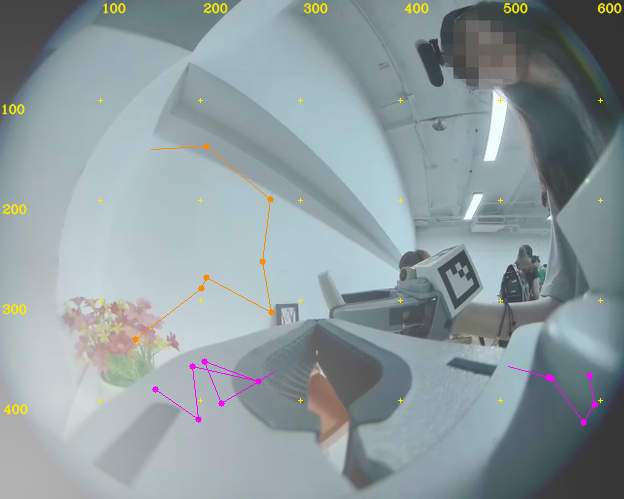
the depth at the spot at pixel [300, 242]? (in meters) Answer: The depth is 0.666 m.
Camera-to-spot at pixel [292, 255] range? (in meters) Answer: Estimated at 0.629 m.
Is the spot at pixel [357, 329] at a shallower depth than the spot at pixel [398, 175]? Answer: Yes.
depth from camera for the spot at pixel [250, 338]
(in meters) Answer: Close to 0.075 m.
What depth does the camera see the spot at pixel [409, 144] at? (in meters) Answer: Its depth is about 1.648 m.
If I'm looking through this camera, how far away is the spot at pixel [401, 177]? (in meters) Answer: 2.149 m, roughly.
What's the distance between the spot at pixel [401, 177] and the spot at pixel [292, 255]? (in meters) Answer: I get 2.518 m.
